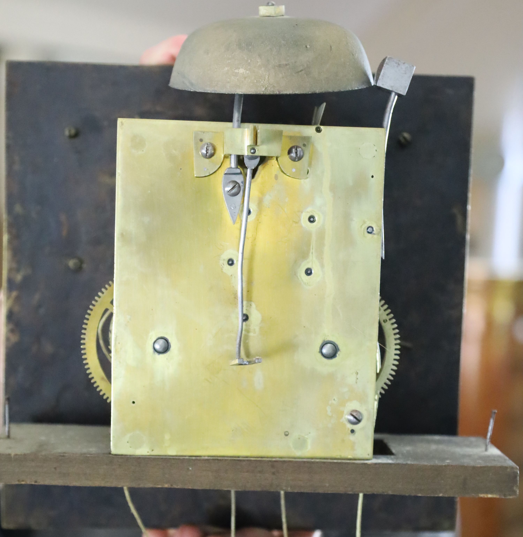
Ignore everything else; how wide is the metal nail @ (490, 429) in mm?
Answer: The metal nail @ (490, 429) is approximately 2 mm in width.
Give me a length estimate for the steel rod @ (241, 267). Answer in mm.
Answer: A ruler laid along the steel rod @ (241, 267) would read about 96 mm.
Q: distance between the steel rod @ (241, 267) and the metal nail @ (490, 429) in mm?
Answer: Going straight from the steel rod @ (241, 267) to the metal nail @ (490, 429) covers 162 mm.
